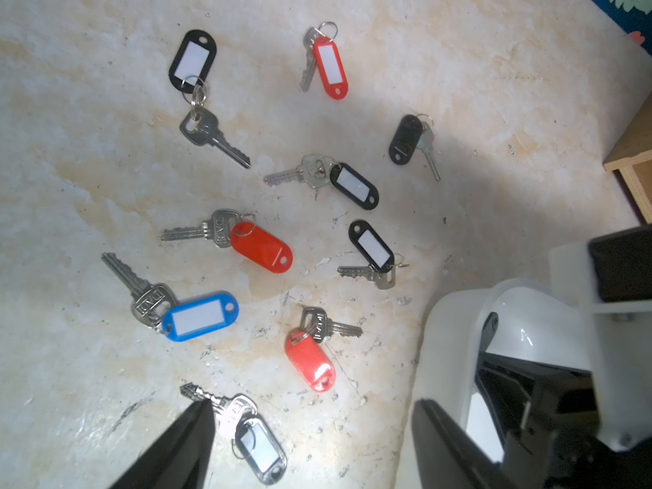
Is the closest approach of the TCP's axis to the blue tag at (x=200, y=316) within 4 cm? Reply YES or NO. -> NO
What advance is still needed to bring the fingertips level with the blue tag at (x=200, y=316)? Give it in centimeters. A rough figure will do. -> about 9 cm
